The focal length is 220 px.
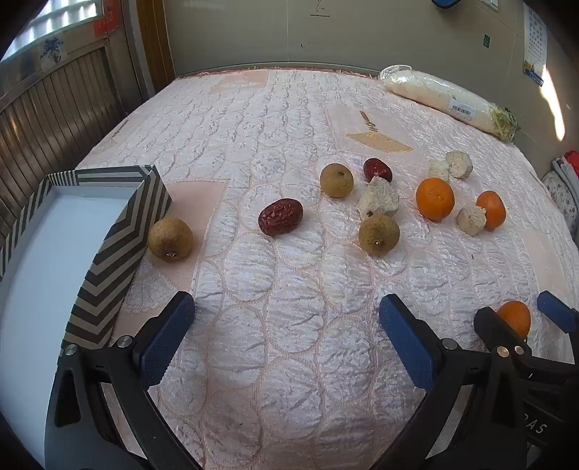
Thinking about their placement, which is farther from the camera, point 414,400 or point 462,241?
point 462,241

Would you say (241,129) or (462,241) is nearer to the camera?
(462,241)

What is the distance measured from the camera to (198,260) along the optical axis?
12.7 centimetres

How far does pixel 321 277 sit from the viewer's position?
0.122m

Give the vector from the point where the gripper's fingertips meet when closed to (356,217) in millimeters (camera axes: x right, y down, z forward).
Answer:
(48, -47, 17)

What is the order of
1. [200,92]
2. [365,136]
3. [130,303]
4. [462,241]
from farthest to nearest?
[200,92] → [365,136] → [462,241] → [130,303]

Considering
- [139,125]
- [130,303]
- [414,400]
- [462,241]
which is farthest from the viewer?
[139,125]

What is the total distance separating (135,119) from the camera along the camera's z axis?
0.285 metres

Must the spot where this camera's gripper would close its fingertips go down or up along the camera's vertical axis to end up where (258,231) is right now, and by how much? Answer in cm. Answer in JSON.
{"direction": "up", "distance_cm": 3.8}

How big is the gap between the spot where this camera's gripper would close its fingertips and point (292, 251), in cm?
2.6

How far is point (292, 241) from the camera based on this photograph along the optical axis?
0.446 feet

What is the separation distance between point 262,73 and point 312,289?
1.506 feet

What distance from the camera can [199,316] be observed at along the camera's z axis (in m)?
0.107

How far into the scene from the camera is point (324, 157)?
18.8cm

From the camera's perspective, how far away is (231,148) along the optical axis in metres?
0.197

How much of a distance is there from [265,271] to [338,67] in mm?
654

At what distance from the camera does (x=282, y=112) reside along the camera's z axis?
9.73 inches

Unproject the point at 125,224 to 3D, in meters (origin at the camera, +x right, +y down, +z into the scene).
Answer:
(-0.097, -0.007, 0.108)

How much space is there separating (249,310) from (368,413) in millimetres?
83

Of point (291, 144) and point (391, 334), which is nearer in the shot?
point (391, 334)

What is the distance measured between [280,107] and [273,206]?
195 mm

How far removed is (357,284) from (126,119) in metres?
0.458

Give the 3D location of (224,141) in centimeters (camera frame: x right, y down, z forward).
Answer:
(-6.3, -9.6, 20.6)

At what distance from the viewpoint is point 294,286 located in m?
0.119

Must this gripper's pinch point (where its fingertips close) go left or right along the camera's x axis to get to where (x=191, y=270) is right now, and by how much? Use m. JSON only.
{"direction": "left", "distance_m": 0.056}

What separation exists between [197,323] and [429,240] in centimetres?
15.8

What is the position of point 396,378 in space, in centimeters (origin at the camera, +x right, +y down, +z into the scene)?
(5.6, 7.3, 8.7)
